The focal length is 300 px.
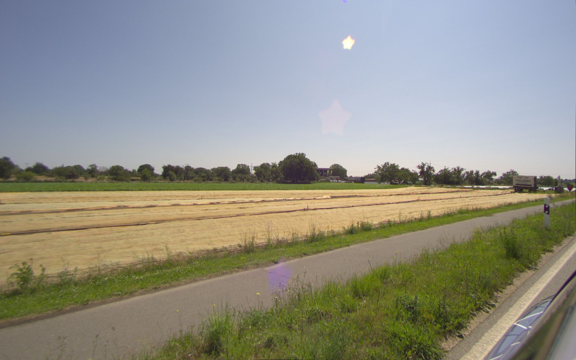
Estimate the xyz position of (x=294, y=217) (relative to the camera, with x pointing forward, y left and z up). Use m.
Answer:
(17.77, -0.64, -2.35)

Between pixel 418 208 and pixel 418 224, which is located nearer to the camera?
pixel 418 224

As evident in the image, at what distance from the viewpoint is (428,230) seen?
11.9 m

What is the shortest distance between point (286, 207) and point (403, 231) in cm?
1451

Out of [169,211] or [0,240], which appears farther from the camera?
[169,211]

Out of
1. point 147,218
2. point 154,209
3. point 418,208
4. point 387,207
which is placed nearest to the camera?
point 147,218

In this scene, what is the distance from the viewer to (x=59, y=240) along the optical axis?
10.7 m

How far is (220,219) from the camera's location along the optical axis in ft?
55.8

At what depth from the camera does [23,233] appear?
1255 cm

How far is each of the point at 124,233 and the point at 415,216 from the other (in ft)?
51.8

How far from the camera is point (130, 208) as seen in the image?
25063 mm

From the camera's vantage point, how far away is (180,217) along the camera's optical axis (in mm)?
17782

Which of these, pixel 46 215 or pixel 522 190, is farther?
pixel 522 190

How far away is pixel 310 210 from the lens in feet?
74.4

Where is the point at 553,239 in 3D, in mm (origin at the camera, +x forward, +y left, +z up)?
(7164, -6471, -1447)

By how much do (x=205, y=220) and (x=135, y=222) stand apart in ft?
12.2

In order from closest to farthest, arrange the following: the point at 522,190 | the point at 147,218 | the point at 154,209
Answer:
the point at 147,218, the point at 154,209, the point at 522,190

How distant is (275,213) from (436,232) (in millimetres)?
11005

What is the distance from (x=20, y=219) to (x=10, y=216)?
2.06 m

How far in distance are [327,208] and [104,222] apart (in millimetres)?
16193

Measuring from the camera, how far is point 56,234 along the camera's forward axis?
12236 millimetres

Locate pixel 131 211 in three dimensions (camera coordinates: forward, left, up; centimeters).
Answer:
(2065, 1056, -232)

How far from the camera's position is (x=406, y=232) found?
11.6 meters
